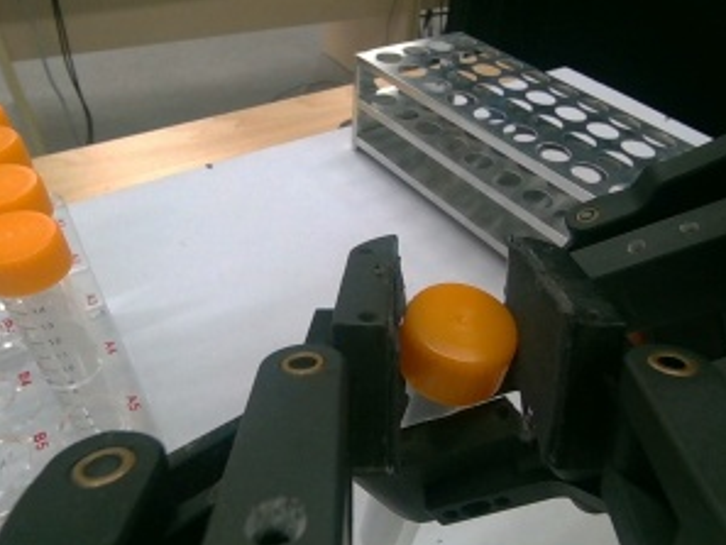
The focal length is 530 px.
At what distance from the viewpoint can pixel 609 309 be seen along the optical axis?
74 mm

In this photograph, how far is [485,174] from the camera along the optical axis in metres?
0.310

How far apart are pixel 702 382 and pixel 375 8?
5.847 feet

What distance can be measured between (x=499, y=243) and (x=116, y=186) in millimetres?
272

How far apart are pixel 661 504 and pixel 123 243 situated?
0.309 meters

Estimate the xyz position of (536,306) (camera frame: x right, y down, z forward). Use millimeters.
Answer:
(29, 6, 86)

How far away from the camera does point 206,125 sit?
459mm

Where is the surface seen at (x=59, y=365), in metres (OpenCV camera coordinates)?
(-0.087, 0.027, 0.158)

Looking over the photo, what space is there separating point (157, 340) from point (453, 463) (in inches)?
7.94

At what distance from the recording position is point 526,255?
96 millimetres

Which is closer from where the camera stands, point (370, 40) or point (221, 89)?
point (370, 40)

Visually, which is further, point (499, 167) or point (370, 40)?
point (370, 40)

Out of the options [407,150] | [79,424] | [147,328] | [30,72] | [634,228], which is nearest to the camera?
[634,228]

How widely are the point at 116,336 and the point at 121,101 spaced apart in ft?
6.455

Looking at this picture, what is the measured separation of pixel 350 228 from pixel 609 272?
0.773 ft

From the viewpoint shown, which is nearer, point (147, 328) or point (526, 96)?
point (147, 328)

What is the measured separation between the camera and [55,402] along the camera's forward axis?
0.160 m

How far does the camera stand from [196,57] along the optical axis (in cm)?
220.8

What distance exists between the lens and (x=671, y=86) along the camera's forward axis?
40.19 inches

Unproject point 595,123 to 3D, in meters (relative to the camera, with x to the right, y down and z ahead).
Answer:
(0.136, -0.087, 0.300)

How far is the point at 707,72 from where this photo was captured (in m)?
0.947

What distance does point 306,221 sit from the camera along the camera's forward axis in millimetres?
339

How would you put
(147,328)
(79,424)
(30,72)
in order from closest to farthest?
(79,424) → (147,328) → (30,72)
